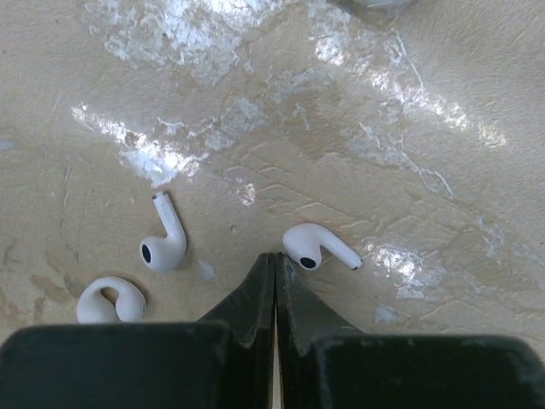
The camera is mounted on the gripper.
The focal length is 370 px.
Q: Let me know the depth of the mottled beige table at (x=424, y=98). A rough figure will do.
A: 0.13 m
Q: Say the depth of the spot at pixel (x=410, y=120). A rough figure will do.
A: 0.13 m
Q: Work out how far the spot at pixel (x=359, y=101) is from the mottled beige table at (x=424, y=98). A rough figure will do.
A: 0.02 m
